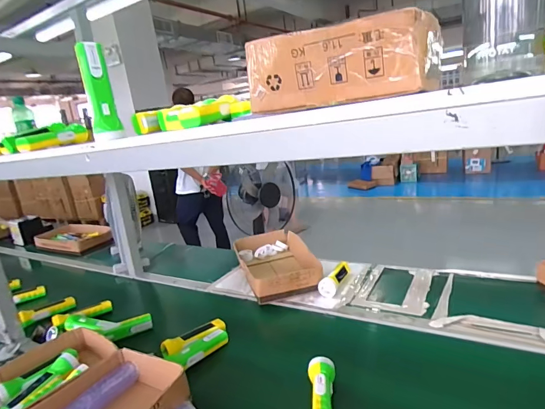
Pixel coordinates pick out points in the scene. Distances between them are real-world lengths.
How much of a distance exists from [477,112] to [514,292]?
2.822 feet

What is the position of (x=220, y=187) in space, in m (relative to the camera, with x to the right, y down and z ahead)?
(-0.393, -0.131, 2.665)

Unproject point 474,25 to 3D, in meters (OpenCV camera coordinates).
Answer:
(0.209, -0.185, 0.365)

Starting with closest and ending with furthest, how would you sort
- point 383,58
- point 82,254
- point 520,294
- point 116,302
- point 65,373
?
point 383,58
point 65,373
point 520,294
point 116,302
point 82,254

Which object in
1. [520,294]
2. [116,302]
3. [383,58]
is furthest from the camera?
[116,302]

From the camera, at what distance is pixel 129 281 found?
4.632ft

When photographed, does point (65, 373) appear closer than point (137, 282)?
Yes

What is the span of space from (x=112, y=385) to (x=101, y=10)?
1.10 meters

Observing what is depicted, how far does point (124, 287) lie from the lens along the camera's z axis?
1.40 metres

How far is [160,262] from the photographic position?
1727 millimetres

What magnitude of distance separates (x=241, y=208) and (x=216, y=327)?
2.859ft

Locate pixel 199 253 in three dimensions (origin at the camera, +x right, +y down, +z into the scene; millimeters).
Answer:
(-385, 257, 1872)

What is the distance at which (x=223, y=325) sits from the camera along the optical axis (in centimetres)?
92.0

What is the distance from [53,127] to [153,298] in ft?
2.67

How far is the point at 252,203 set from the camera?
67.24 inches

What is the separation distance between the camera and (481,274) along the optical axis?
1024 mm

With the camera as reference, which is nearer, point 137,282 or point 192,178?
point 137,282

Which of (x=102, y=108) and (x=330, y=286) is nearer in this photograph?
(x=102, y=108)

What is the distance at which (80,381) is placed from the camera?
0.70 m

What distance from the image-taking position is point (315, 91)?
402mm

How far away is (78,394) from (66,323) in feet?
1.24

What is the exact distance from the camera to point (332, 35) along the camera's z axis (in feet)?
1.21

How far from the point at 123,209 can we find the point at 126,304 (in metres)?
0.40
